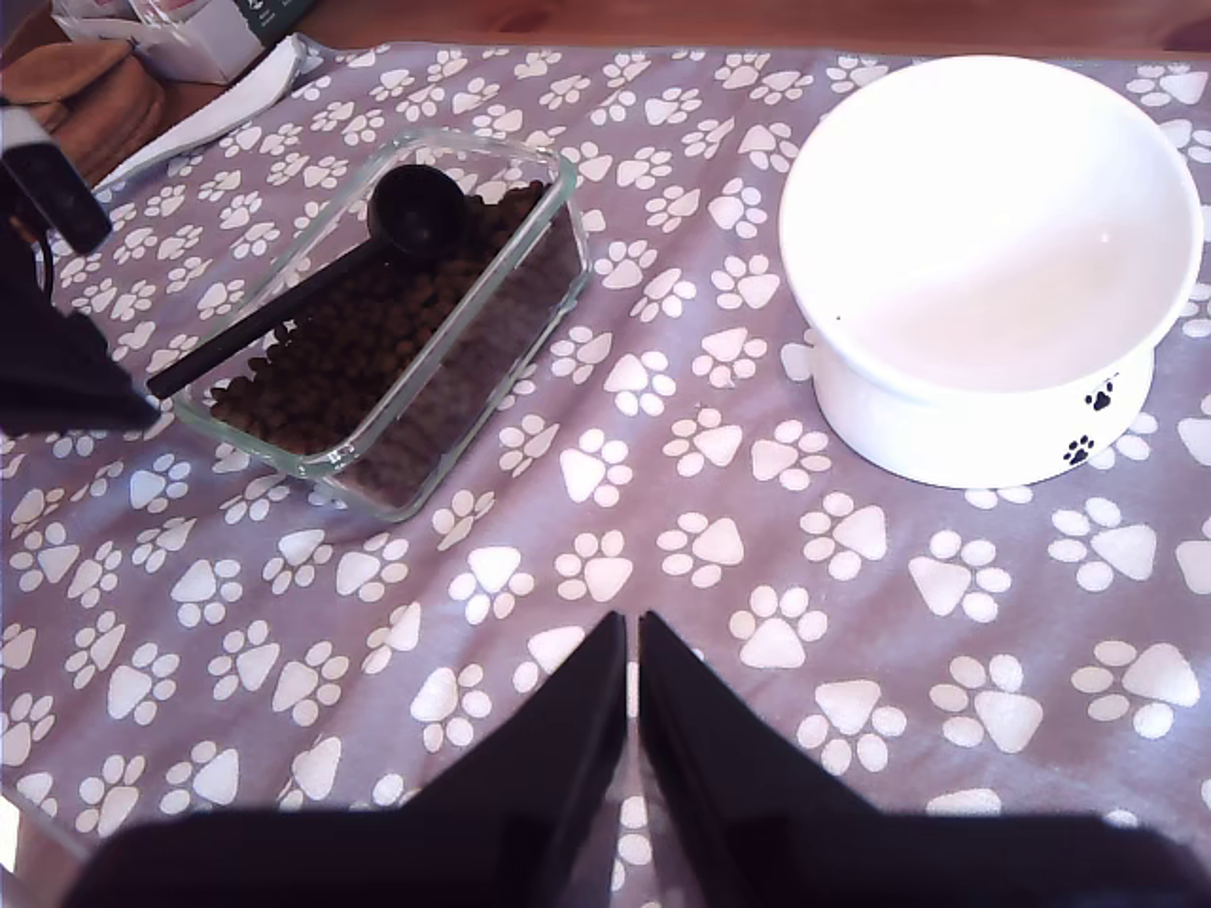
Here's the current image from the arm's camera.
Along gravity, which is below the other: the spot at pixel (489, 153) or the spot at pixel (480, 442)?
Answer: The spot at pixel (480, 442)
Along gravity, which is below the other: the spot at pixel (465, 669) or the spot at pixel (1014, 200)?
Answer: The spot at pixel (465, 669)
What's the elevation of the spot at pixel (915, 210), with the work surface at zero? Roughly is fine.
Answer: Roughly 6 cm
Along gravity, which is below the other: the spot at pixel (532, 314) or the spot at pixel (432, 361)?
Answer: The spot at pixel (532, 314)
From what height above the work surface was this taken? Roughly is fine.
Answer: Roughly 28 cm
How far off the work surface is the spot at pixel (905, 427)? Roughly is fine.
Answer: Roughly 3 cm
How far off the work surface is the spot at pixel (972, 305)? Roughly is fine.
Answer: Roughly 4 cm
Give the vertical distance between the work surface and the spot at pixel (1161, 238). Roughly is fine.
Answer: Roughly 6 cm
